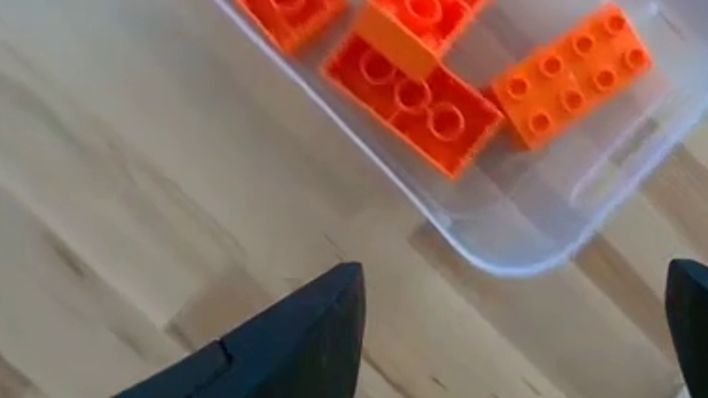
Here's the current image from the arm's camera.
In this image, the depth of the point at (x=292, y=393) is roughly 8 cm.
The actual distance between the point at (x=61, y=276) and the point at (x=613, y=303) is close to 23 cm.
The z-distance from the camera to the point at (x=613, y=303) is 26 cm.
